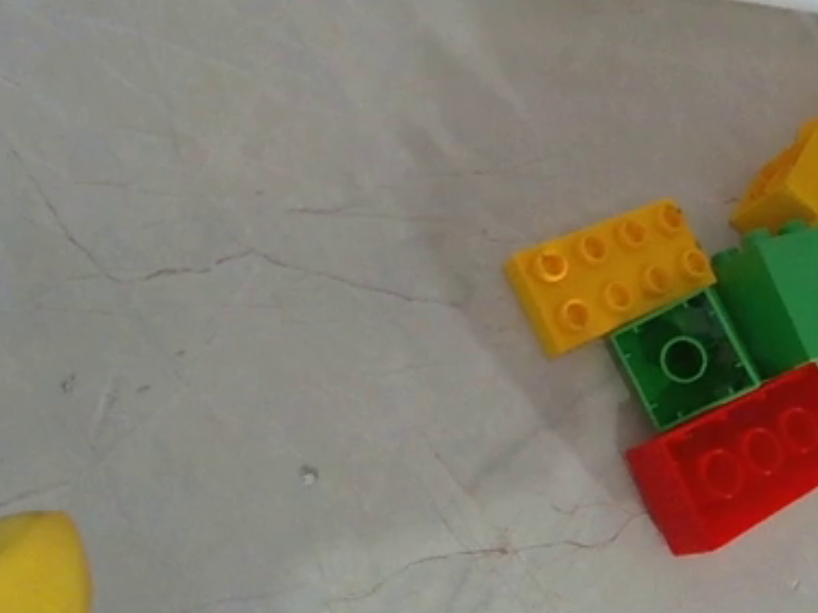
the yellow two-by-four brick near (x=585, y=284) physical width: 30 mm
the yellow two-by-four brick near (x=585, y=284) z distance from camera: 252 mm
